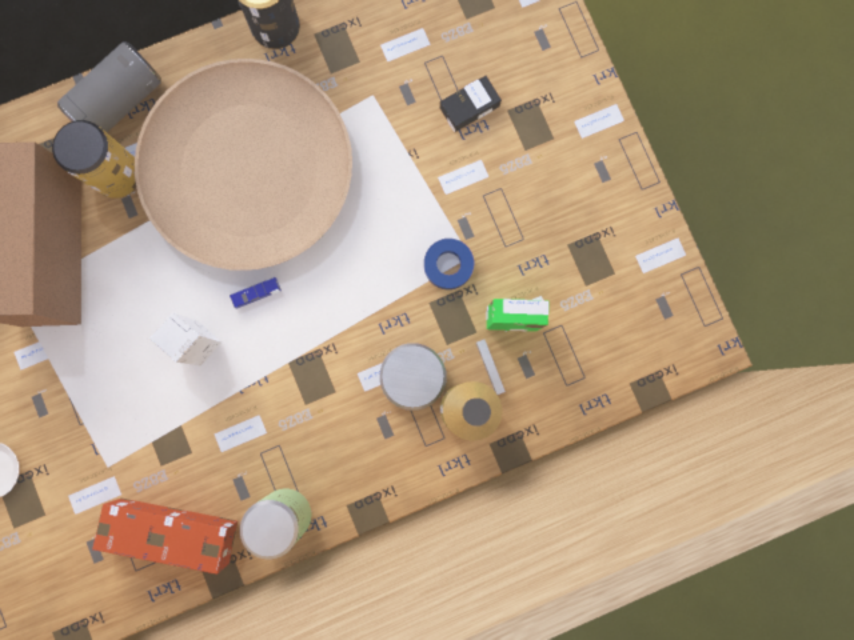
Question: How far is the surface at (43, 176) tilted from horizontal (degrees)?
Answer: 90°

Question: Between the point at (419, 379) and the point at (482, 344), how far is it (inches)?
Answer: 3.7 inches

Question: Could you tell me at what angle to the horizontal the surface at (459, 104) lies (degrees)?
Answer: 0°

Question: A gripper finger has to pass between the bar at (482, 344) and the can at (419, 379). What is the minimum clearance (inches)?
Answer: 2.0 inches

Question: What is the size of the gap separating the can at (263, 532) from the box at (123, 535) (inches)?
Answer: 1.1 inches

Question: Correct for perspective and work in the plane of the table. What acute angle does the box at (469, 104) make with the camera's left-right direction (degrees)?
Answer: 31°

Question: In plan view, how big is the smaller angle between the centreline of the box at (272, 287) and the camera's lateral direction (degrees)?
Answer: 22°

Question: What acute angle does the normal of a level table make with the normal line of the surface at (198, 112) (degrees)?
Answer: 22°

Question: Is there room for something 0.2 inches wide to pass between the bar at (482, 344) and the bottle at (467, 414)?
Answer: yes

